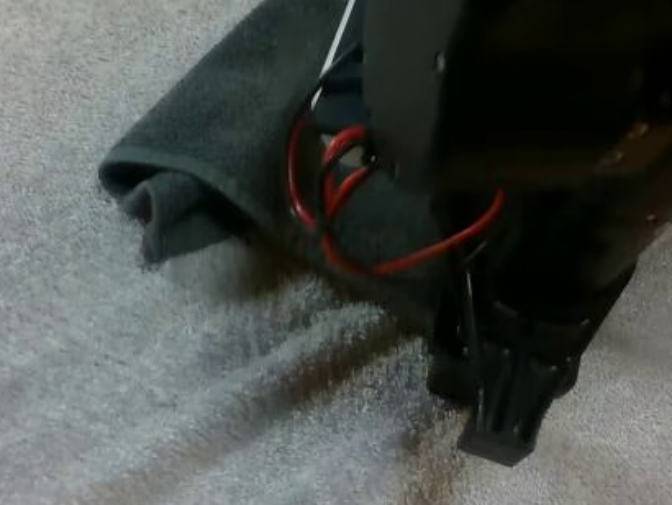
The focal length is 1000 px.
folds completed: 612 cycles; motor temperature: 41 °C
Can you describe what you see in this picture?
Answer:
A black gripper with looping red and black wires is over a pale, rumpled, fuzzy surface, close to a dark piece of fabric.
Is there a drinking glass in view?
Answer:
No, I don't see a drinking glass.
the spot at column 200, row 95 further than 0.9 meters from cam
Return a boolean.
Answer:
false
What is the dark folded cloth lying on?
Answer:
It is lying on a light grey, fuzzy surface.
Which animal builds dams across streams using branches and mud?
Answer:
Beavers build dams from branches and mud.
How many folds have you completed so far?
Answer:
I have completed 612 fold cycles.
